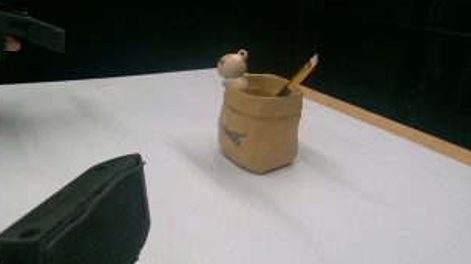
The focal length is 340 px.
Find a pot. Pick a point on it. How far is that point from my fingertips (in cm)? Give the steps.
Where the fingertips would meet: pixel (307, 161), depth ~ 11.2 cm
Pot: pixel (260, 132), depth ~ 30.0 cm
Ahead = object depth - fingertip depth = 30.0 - 11.2 = 18.8 cm
Right of the fingertips ~ -2.7 cm
Down from the fingertips ~ -1.5 cm
Distance = sqrt(ahead**2 + right**2 + down**2) = sqrt(18.8**2 + (-2.7)**2 + (-1.5)**2) = 19.1 cm
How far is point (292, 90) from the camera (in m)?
0.325
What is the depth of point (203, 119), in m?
0.434
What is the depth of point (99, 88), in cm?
50.6
